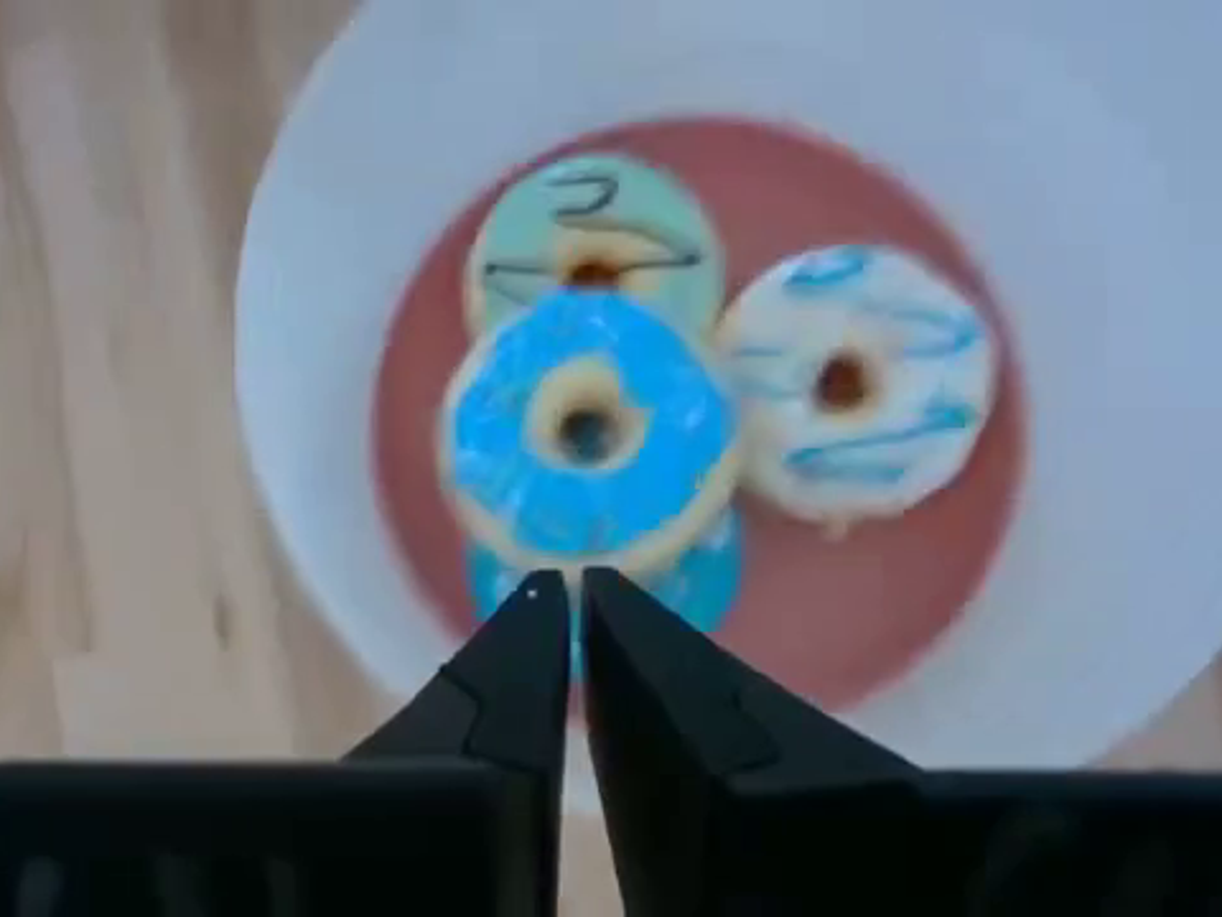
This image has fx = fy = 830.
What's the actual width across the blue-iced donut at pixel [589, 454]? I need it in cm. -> roughly 7.9 cm
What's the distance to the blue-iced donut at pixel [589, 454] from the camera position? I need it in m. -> I'd estimate 0.221 m.
